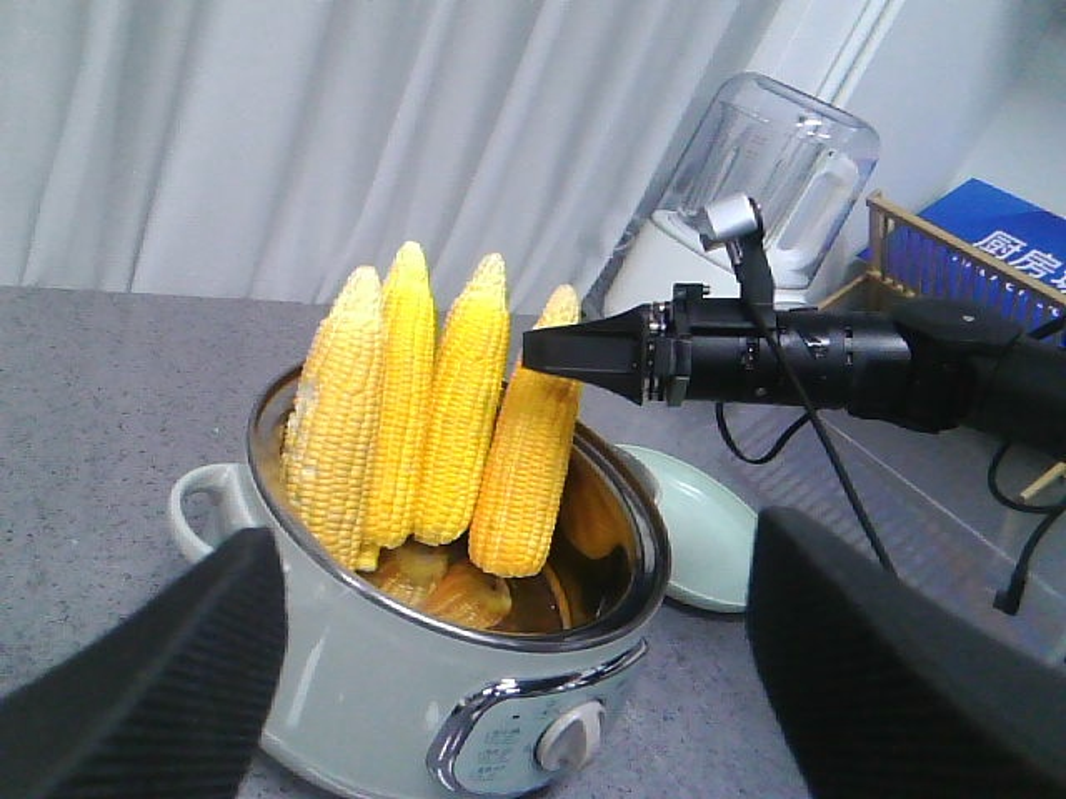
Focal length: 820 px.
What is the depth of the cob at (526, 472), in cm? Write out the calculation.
Real size ≈ 4.9 cm
Endpoints: (486, 463), (563, 482)
Size in the image = sqrt((563 - 486)^2 + (482 - 463)^2) = 79 px
Distance = focal length * real size / size in the image = 820 * 4.9 / 79 = 50.9 cm
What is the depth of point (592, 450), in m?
0.532
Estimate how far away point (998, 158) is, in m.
1.450
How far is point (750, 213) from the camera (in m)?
0.454
